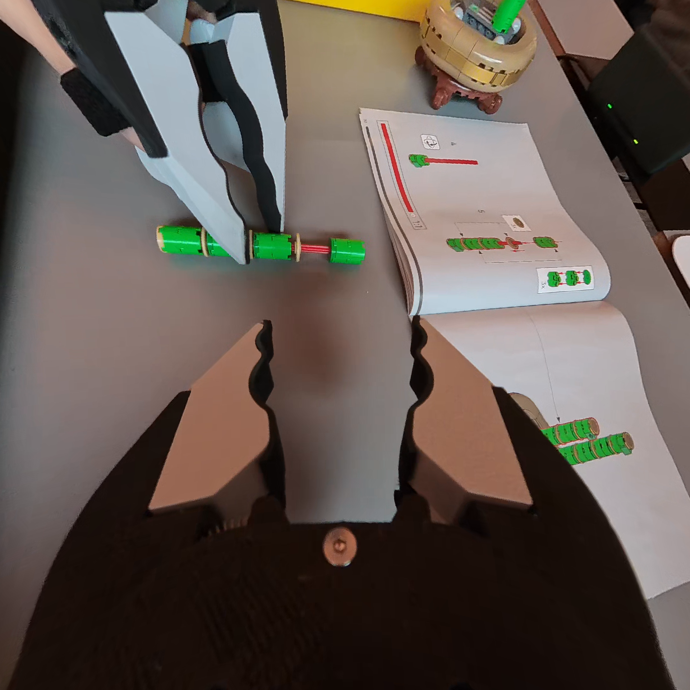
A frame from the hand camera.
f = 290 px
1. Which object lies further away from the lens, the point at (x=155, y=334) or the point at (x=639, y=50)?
point at (x=639, y=50)
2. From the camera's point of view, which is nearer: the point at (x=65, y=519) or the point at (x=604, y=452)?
point at (x=65, y=519)
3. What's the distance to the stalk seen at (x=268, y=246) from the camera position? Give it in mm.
177
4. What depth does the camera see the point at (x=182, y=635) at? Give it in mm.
41
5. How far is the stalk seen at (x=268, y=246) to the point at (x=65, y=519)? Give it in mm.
167
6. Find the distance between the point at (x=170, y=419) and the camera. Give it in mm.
80
